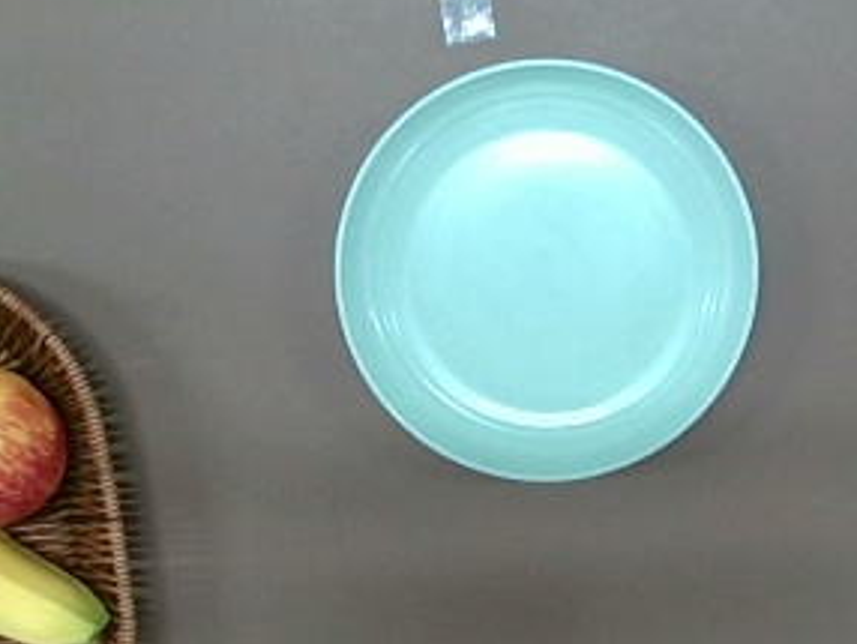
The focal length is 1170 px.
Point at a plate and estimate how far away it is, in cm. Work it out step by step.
Location: (546, 238)
Endpoints: (337, 271), (756, 271)
Apparent size = 756 - 337 = 419 px
Real size ≈ 19.8 cm
Depth = focal length · real size / apparent size = 1170 · 19.8 / 419 = 55.3 cm
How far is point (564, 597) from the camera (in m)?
0.584
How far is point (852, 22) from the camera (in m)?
0.547
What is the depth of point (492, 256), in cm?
56.2
